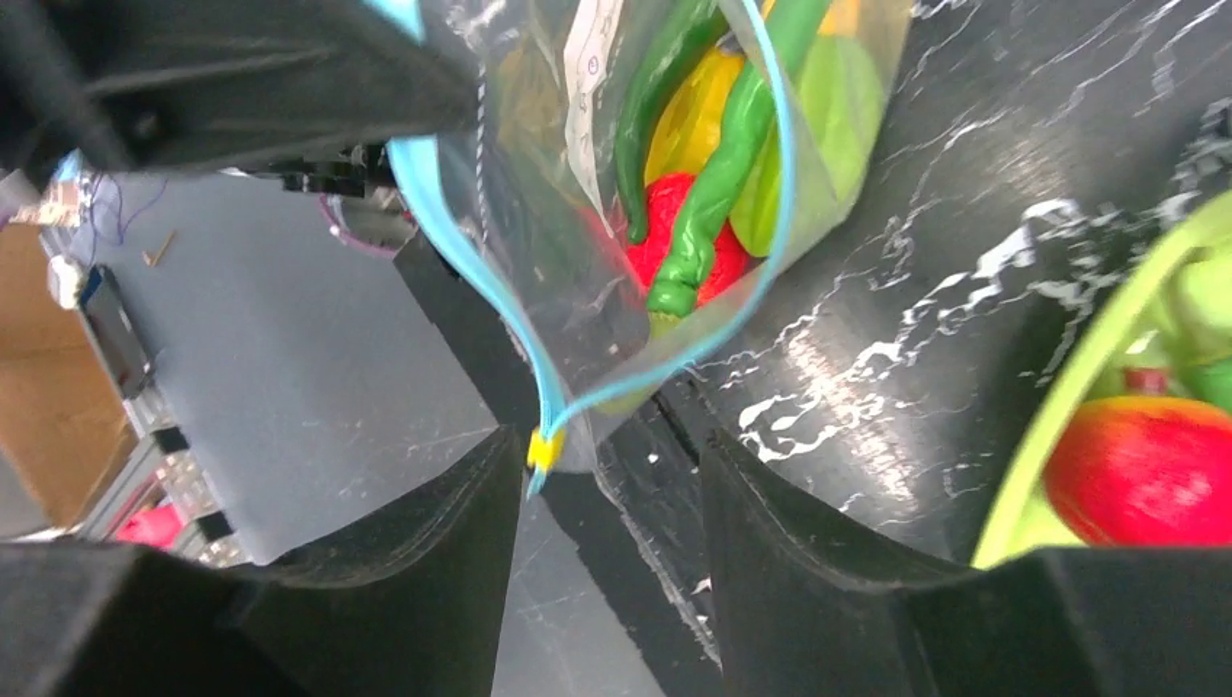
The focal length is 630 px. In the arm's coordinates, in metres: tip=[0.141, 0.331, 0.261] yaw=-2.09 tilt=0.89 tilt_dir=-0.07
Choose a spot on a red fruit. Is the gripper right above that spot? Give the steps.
Red fruit: at (1139, 463)
Spot straight below the gripper: (807, 351)
Error right in the picture ≈ 0.143 m
Error up in the picture ≈ -0.034 m
Picture right, in the arm's axes = (cos(yaw), sin(yaw)) = (cos(-2.09), sin(-2.09)) = (-0.496, -0.868)
Picture up, in the arm's axes = (-sin(yaw), cos(yaw)) = (0.868, -0.496)
Move = error right × picture right + error up × picture up = 0.143 × (-0.496, -0.868) + (-0.034) × (0.868, -0.496) = (-0.100, -0.107) m
Goal = tip + move = (0.141, 0.331) + (-0.100, -0.107) = (0.041, 0.224) m
Distance to move = √((-0.100)² + (-0.107)²) = 0.146 m
Lined up (within 0.02 m)? 0.146 ≥ 0.02, so no
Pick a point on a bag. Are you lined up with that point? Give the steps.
Bag: at (686, 79)
Spot straight below the gripper: (807, 351)
Error right in the picture ≈ -0.048 m
Error up in the picture ≈ 0.138 m
Picture right, in the arm's axes = (cos(yaw), sin(yaw)) = (cos(-2.09), sin(-2.09)) = (-0.496, -0.868)
Picture up, in the arm's axes = (-sin(yaw), cos(yaw)) = (0.868, -0.496)
Move = error right × picture right + error up × picture up = -0.048 × (-0.496, -0.868) + 0.138 × (0.868, -0.496) = (0.144, -0.027) m
Goal = tip + move = (0.141, 0.331) + (0.144, -0.027) = (0.285, 0.304) m
Distance to move = √(0.144² + (-0.027)²) = 0.147 m
Lined up (within 0.02 m)? 0.147 ≥ 0.02, so no
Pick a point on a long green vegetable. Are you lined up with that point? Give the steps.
Long green vegetable: at (695, 250)
Spot straight below the gripper: (807, 351)
Error right in the picture ≈ -0.019 m
Error up in the picture ≈ 0.050 m
Picture right, in the arm's axes = (cos(yaw), sin(yaw)) = (cos(-2.09), sin(-2.09)) = (-0.496, -0.868)
Picture up, in the arm's axes = (-sin(yaw), cos(yaw)) = (0.868, -0.496)
Move = error right × picture right + error up × picture up = -0.019 × (-0.496, -0.868) + 0.050 × (0.868, -0.496) = (0.053, -0.008) m
Goal = tip + move = (0.141, 0.331) + (0.053, -0.008) = (0.194, 0.323) m
Distance to move = √(0.053² + (-0.008)²) = 0.054 m
Lined up (within 0.02 m)? 0.054 ≥ 0.02, so no
